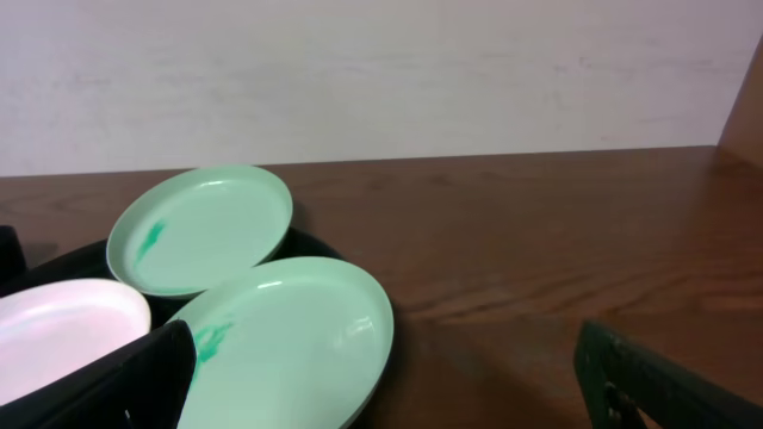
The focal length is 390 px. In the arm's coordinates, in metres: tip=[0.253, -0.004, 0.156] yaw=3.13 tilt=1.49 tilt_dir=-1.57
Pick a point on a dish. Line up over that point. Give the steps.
Dish: at (73, 319)
Spot straight below the gripper: below the image
Offset right in the image ≈ -0.276 m
Offset up in the image ≈ 0.175 m
Image right, in the arm's axes = (cos(yaw), sin(yaw)) = (cos(3.13), sin(3.13)) = (-1.000, 0.012)
Image up, in the arm's axes = (-sin(yaw), cos(yaw)) = (-0.012, -1.000)
Move = offset right · image right + offset up · image up = -0.276 · (-1.000, 0.012) + 0.175 · (-0.012, -1.000) = (0.274, -0.178) m
Target = tip + move = (0.253, -0.004) + (0.274, -0.178) = (0.527, -0.182) m
Distance to move = √(0.274² + (-0.178)²) = 0.327 m
Lined up to begin with (within 0.02 m)? 0.327 ≥ 0.02, so no
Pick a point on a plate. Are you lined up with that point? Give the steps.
Plate: at (203, 227)
Spot straight below the gripper: below the image
Offset right in the image ≈ -0.203 m
Offset up in the image ≈ 0.292 m
Image right, in the arm's axes = (cos(yaw), sin(yaw)) = (cos(3.13), sin(3.13)) = (-1.000, 0.012)
Image up, in the arm's axes = (-sin(yaw), cos(yaw)) = (-0.012, -1.000)
Move = offset right · image right + offset up · image up = -0.203 · (-1.000, 0.012) + 0.292 · (-0.012, -1.000) = (0.199, -0.294) m
Target = tip + move = (0.253, -0.004) + (0.199, -0.294) = (0.452, -0.298) m
Distance to move = √(0.199² + (-0.294)²) = 0.355 m
Lined up (within 0.02 m)? 0.355 ≥ 0.02, so no
